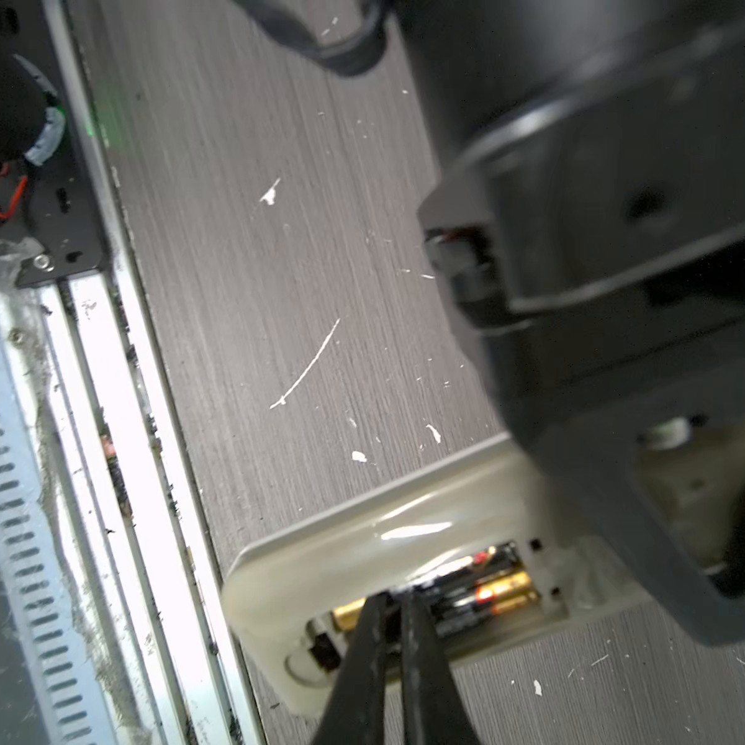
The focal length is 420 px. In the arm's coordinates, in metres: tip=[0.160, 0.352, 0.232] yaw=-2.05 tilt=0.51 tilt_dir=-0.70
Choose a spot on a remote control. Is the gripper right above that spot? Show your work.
Remote control: at (376, 535)
Where the gripper would land: (359, 458)
Error right in the image ~ -0.004 m
Error up in the image ~ 0.018 m, ignoring height (the point only appears below the landing spot because of the viewpoint)
Image right, in the arm's axes = (cos(yaw), sin(yaw)) = (cos(-2.05), sin(-2.05)) = (-0.461, -0.887)
Image up, in the arm's axes = (-sin(yaw), cos(yaw)) = (0.887, -0.461)
Move = error right * image right + error up * image up = -0.004 * (-0.461, -0.887) + 0.018 * (0.887, -0.461) = (0.018, -0.005) m
New position = tip + move = (0.160, 0.352) + (0.018, -0.005) = (0.178, 0.347) m
Distance to move = sqrt(0.018**2 + (-0.005)**2) = 0.019 m
Lined up (within 0.02 m)? 0.019 < 0.02, so yes
